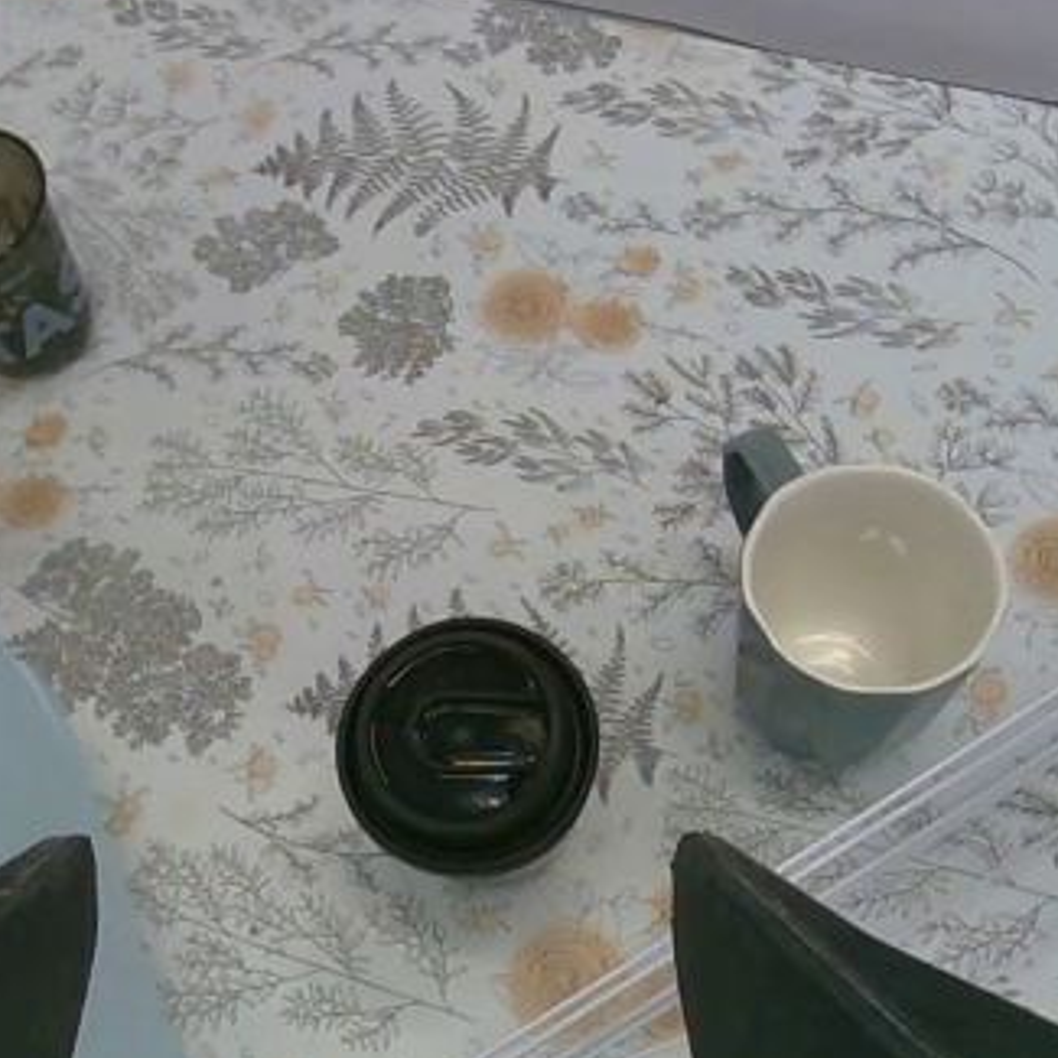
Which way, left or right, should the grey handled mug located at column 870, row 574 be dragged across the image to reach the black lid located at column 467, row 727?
left
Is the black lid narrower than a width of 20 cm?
yes
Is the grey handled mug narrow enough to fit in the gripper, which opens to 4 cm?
no
